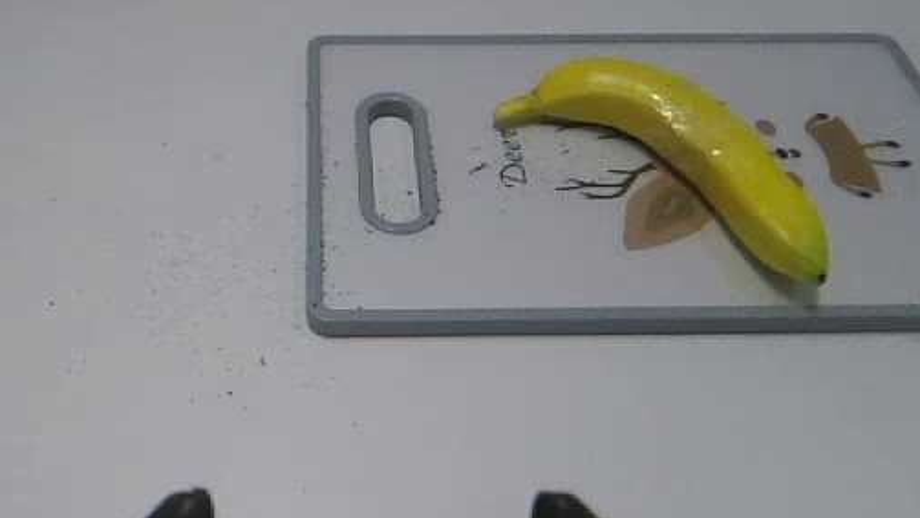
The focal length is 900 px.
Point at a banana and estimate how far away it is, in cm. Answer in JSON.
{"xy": [644, 101], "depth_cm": 47.6}
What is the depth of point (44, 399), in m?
0.400
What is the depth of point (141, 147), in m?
0.508
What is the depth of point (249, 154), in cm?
50.3
